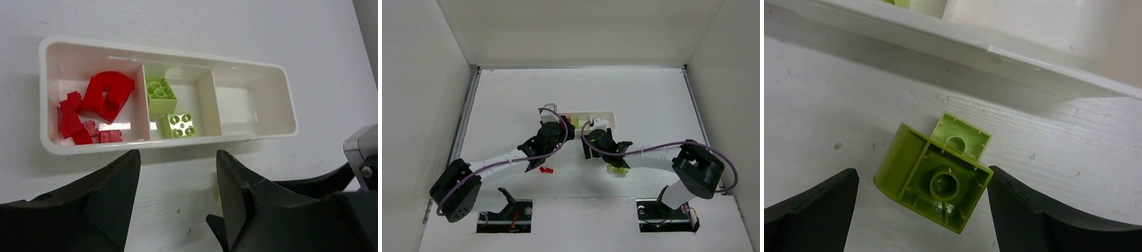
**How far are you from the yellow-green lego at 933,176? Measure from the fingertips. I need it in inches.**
~1.4 inches

